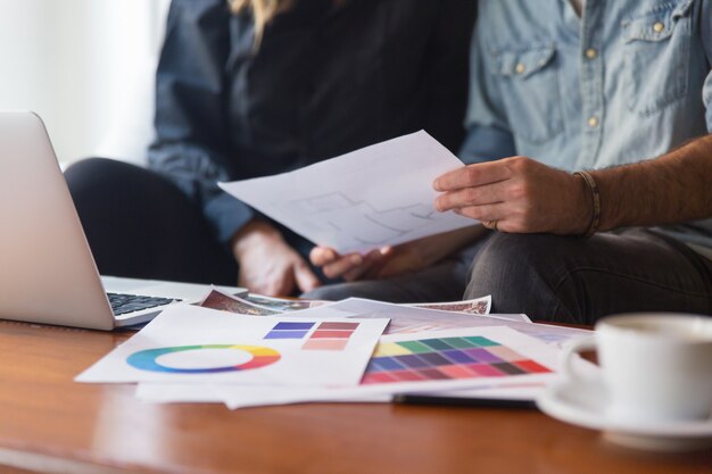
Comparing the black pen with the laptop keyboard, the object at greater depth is the laptop keyboard.
